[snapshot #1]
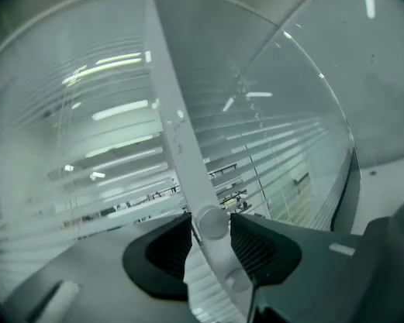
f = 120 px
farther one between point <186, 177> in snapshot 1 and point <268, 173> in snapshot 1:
point <268, 173> in snapshot 1
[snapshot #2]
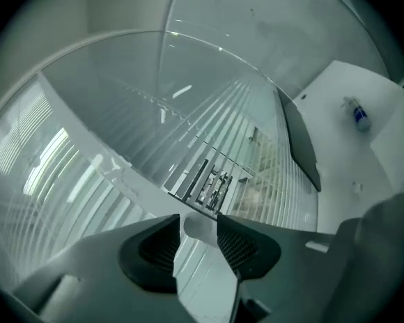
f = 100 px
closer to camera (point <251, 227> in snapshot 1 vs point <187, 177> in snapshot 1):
point <251, 227> in snapshot 1
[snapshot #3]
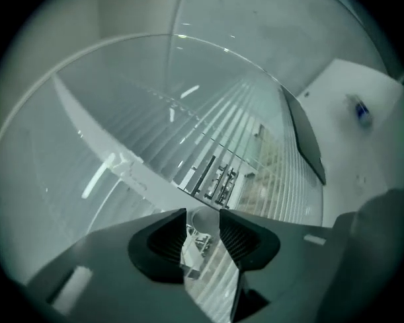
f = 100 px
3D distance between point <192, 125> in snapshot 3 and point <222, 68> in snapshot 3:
0.487 meters
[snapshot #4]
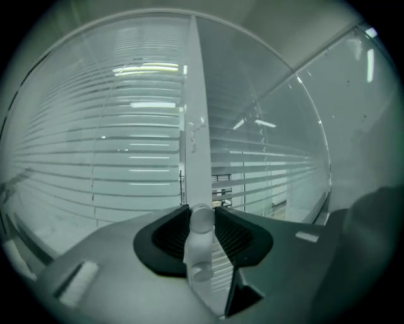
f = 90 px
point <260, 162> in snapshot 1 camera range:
0.209 meters
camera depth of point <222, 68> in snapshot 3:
0.424 meters
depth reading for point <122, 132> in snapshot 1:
0.151 meters
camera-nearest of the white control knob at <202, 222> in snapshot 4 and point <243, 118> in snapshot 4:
the white control knob at <202, 222> in snapshot 4
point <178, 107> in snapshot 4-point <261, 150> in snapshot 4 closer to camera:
point <178, 107> in snapshot 4
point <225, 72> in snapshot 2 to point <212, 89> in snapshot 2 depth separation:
0.130 meters
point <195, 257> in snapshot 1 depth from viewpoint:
0.136 meters
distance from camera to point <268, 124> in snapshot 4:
0.243 meters
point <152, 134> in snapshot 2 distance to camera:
0.204 meters
